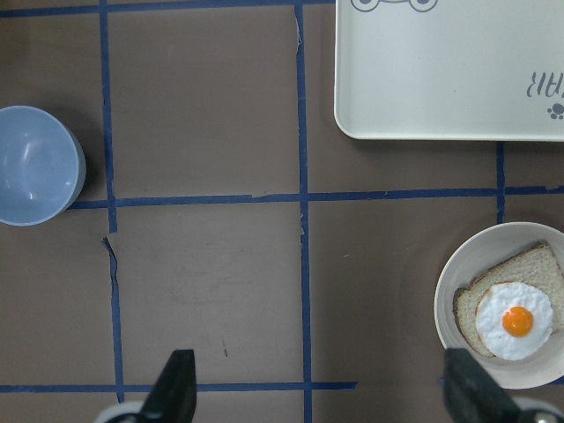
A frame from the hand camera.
- What's the camera's distance to point (434, 367)?
- 51.0 cm.
- How far back from the lens is point (58, 315)?
- 52.0 cm.
- What distance separates point (92, 322) from point (434, 367)?
- 43.6 cm.
